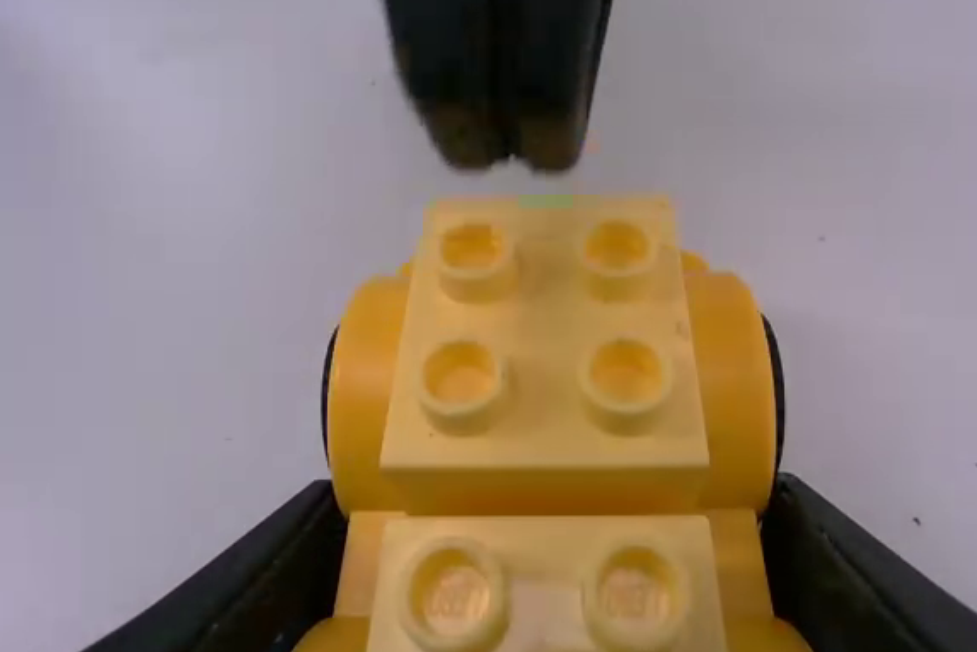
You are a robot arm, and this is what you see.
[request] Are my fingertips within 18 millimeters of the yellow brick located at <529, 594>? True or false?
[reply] False.
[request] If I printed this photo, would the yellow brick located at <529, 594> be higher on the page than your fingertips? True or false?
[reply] False.
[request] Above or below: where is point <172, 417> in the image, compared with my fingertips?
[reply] Above.
